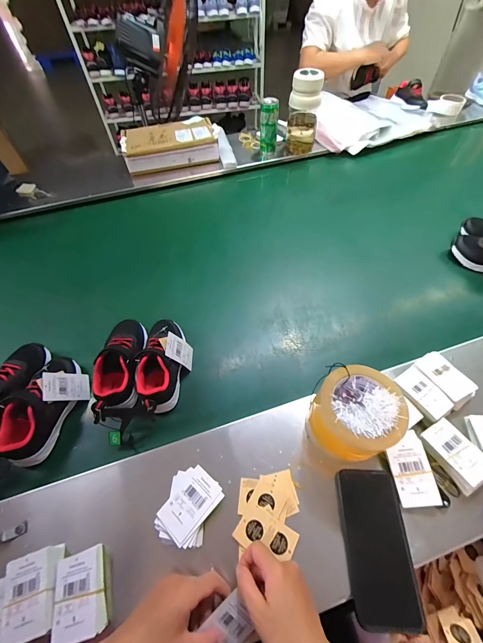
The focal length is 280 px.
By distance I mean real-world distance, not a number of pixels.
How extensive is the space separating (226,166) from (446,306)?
0.754 m

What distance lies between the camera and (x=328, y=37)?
1.040m

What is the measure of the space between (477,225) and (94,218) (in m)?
1.136

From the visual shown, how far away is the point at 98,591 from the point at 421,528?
0.412m

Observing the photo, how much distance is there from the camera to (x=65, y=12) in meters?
1.494

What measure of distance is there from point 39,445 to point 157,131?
92.2 centimetres

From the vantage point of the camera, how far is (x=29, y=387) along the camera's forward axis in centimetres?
46.6

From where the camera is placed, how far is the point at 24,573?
0.338 m

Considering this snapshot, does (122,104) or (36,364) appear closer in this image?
(36,364)

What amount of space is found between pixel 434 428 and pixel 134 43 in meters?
1.554

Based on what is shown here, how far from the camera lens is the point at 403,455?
389mm

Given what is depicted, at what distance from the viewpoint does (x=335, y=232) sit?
715 mm

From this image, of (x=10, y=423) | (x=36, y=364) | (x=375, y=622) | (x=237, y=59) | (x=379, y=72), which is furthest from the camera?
(x=237, y=59)

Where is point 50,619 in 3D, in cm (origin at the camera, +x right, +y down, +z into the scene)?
(-22.0, 34.4, 32.0)

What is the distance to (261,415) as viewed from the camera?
461 millimetres

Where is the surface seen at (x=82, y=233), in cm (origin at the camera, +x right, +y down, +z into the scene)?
(-56.3, -31.1, 97.9)

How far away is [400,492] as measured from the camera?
0.377 m

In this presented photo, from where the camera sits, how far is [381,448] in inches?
12.74

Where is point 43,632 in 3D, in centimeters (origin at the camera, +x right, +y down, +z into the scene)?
(-22.3, 35.2, 31.3)

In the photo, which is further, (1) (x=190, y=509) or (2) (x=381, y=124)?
(2) (x=381, y=124)

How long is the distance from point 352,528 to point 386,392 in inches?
7.47

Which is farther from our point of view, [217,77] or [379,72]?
[217,77]

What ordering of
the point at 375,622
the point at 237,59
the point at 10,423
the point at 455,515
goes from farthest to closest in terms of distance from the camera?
the point at 237,59
the point at 10,423
the point at 455,515
the point at 375,622
